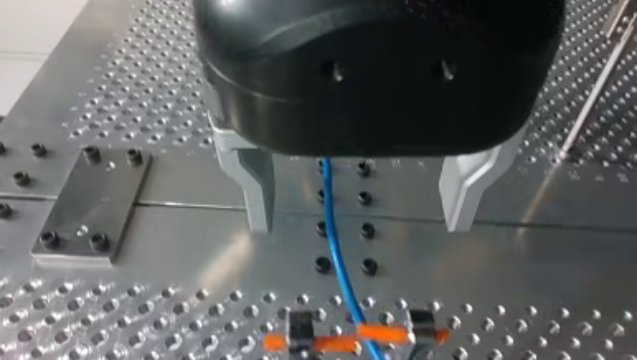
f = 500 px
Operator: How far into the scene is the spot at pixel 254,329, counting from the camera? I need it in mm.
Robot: 285
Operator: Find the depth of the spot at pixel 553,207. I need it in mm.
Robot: 368
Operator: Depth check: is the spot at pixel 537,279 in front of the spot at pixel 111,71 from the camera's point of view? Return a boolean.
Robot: True
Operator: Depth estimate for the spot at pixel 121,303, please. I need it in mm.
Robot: 293
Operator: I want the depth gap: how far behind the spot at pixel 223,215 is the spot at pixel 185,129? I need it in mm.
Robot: 62
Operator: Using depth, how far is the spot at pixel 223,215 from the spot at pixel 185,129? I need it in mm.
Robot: 99
